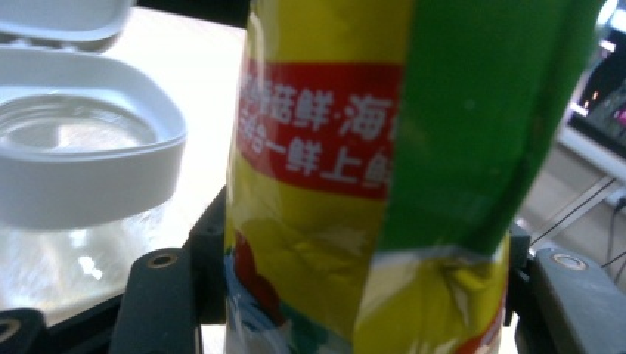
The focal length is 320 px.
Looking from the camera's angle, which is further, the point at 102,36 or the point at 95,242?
the point at 102,36

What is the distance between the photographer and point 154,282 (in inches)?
2.48

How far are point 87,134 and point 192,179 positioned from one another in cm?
8.9

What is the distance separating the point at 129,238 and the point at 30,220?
0.09 m

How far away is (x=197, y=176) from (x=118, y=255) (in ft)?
0.31

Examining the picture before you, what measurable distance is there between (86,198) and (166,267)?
0.250 feet

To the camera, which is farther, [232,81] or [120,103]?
[232,81]

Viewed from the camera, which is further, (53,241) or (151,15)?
(151,15)

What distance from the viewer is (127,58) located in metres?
0.37

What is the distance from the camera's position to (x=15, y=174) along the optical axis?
102mm

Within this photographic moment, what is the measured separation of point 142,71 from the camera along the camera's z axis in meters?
0.35

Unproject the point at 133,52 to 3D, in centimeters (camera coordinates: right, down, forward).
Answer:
(-21.6, -15.0, 38.5)

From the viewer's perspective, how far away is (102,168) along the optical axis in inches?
4.57

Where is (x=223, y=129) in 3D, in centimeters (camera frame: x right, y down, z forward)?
(-9.5, -5.1, 34.4)

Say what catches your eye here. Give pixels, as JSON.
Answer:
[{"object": "pouch", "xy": [325, 183]}]

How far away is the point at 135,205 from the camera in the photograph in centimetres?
14.1

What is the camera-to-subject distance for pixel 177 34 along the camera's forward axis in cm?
47.9

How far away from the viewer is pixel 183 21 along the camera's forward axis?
53.0cm
